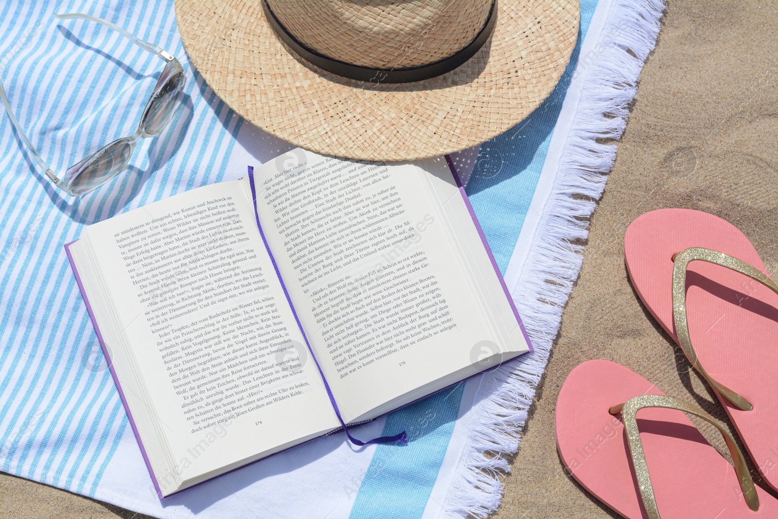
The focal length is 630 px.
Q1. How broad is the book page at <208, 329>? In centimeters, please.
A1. I'd put it at 12.6 cm.

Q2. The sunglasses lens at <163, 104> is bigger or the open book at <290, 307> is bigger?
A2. my pick is the open book

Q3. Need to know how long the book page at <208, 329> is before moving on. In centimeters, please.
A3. Estimated 18.6 cm.

